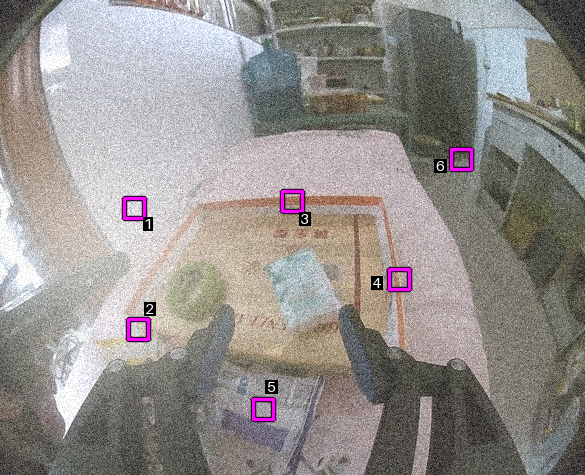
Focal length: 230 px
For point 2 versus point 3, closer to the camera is point 2.
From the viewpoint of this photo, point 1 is 36.4 cm away.
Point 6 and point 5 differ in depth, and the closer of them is point 5.
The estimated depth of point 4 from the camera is 19.3 cm.
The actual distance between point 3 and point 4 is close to 19.3 cm.
